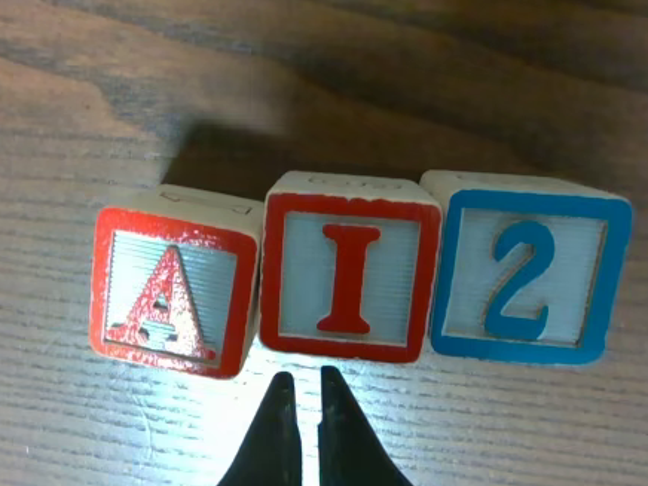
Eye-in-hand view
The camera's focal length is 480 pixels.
For this image, is point (405,350) less than 20 centimetres away from the camera?
yep
Who's farther from the camera here, point (34,78) or the block @ (173,292)? Use a full sentence.
In terms of distance to the camera, between point (34,78) and the block @ (173,292) the larger belongs to point (34,78).
How far is point (327,317) from me, looking through this camera? A rough figure will do. Use a full sentence.
The camera sees point (327,317) at a depth of 8 centimetres.
Which has the larger depth value, point (141,174) or point (599,305)? Use a full sentence.
Between point (141,174) and point (599,305), the greater distance from the camera belongs to point (141,174).
Give me the range from the camera to point (396,5). A rough figure will do. Use a full sentence.
The range from the camera to point (396,5) is 10 centimetres.
How far does the camera sit from point (610,467)? A rough figure will do. Use a full sentence.
The distance between the lens and point (610,467) is 12 centimetres.
Between point (405,350) and the block @ (173,292), how far is it? A rough figure will do. Use a full sentence.
In the real scene, the block @ (173,292) and point (405,350) are separated by 4 centimetres, point to point.
